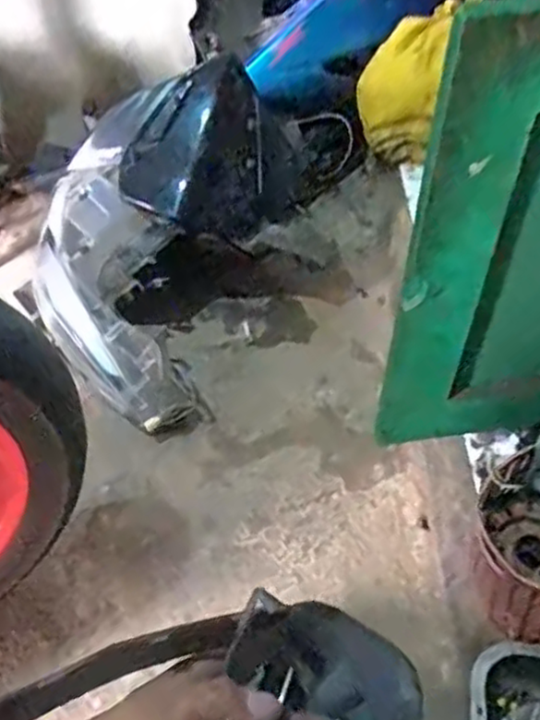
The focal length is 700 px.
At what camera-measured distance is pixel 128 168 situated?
105.0cm

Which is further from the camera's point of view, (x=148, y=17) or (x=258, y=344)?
(x=148, y=17)

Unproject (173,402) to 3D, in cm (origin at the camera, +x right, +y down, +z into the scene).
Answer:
(-13.2, 5.8, 94.3)

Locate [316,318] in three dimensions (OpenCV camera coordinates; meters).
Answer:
(0.069, -0.059, 1.123)

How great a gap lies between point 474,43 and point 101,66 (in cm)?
100.8

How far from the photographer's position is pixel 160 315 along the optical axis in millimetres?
1053

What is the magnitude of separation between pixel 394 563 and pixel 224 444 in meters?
0.268

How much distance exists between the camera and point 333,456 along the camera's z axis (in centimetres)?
92.7

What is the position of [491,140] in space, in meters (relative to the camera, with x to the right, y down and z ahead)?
(0.138, -0.135, 0.488)

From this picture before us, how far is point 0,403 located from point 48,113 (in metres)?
0.888

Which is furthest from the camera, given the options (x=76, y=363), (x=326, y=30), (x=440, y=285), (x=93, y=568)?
(x=326, y=30)

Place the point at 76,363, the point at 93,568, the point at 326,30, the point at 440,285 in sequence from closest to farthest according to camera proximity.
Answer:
the point at 440,285, the point at 93,568, the point at 76,363, the point at 326,30

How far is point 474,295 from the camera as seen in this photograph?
1.941 feet

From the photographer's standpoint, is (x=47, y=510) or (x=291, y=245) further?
(x=291, y=245)

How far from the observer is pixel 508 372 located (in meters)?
0.678

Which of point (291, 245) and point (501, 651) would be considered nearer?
point (501, 651)

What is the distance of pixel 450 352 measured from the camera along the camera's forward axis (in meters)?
0.634

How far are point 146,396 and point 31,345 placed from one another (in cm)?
38.6

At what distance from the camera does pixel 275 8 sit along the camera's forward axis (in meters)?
1.431

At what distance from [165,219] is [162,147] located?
0.327ft

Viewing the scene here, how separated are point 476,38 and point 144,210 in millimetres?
669

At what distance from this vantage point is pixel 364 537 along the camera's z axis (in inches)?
33.42

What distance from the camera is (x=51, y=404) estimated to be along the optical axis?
62.1cm
